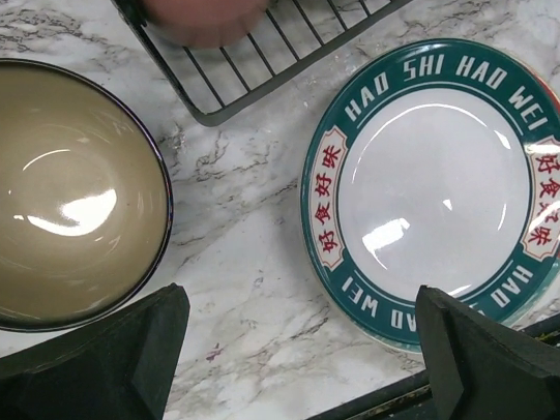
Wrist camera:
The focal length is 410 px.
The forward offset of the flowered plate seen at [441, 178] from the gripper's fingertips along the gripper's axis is 138 mm.
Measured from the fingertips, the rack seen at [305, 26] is 197 mm away.
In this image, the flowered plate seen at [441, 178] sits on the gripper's right.
